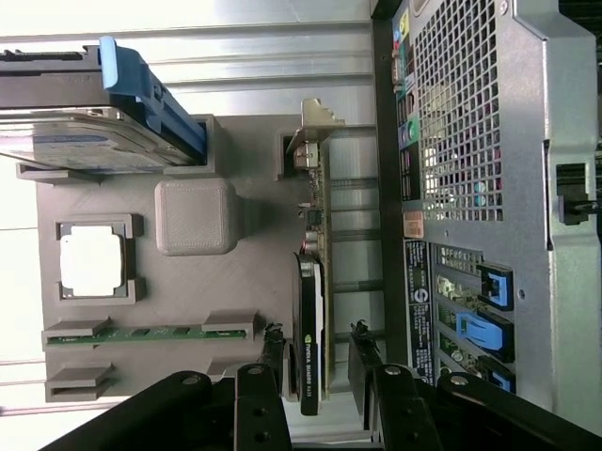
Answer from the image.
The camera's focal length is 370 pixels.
For pixel (413, 184) versus the grey holder seen at (245, 291), the deeper object is the grey holder seen at (245, 291).
The distance from the camera to the open computer case seen at (488, 187) is 0.152 metres.
Of the square processor chip seen at (92, 261) and the gpu seen at (319, 215), the one sitting further away is the square processor chip.
The camera is separated from the green memory stick seen at (141, 334) by 0.262 metres.
